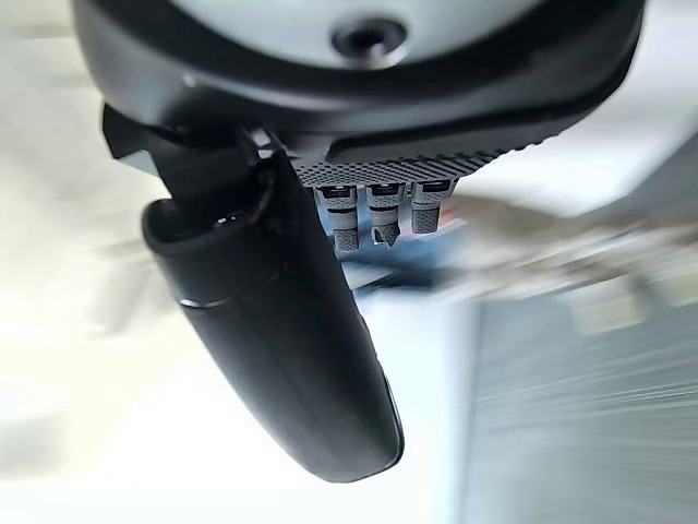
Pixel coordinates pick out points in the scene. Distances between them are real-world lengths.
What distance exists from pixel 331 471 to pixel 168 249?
0.087 meters

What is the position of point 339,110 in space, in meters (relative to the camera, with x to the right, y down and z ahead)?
(-0.001, -0.026, 0.052)

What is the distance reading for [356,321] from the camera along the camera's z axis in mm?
90

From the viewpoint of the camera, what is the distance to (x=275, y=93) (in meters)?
0.048

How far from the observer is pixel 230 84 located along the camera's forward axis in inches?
1.84

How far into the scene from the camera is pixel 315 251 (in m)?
0.075

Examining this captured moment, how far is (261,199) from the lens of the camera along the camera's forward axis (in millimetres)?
61

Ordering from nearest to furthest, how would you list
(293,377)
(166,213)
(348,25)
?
(348,25)
(166,213)
(293,377)

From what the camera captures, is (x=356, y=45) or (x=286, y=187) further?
(x=286, y=187)

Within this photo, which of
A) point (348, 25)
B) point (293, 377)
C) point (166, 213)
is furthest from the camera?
point (293, 377)

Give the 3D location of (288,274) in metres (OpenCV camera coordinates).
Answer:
(-0.013, 0.000, 0.070)

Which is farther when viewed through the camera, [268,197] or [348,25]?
[268,197]

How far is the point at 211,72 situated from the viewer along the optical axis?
46 mm

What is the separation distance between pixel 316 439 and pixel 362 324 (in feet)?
0.119

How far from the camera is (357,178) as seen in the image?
0.090 meters

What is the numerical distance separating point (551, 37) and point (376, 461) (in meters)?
0.111

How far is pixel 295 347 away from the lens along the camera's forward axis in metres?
0.078

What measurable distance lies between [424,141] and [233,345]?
5.8 centimetres

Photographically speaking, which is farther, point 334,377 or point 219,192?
point 334,377

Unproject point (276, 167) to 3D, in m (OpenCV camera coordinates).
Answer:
(-0.013, -0.020, 0.061)

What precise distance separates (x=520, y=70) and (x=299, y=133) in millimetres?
35

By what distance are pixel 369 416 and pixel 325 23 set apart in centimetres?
9.4

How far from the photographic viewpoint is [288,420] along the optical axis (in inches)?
3.58
